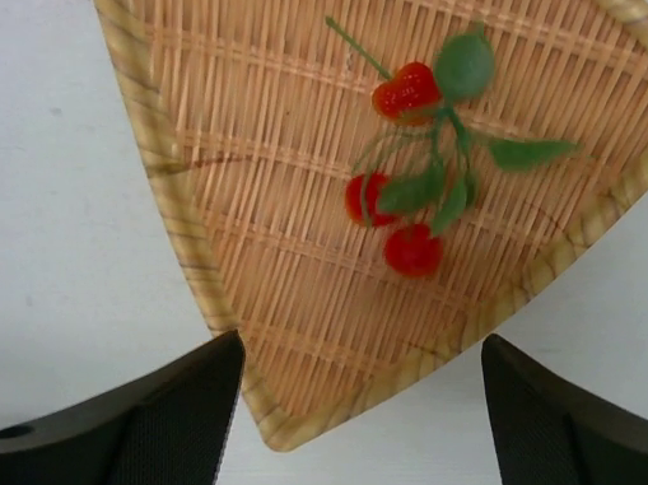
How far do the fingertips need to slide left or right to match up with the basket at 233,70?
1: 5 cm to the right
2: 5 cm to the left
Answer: 2: 5 cm to the left
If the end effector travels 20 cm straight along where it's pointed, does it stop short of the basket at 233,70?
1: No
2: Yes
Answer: 1: No
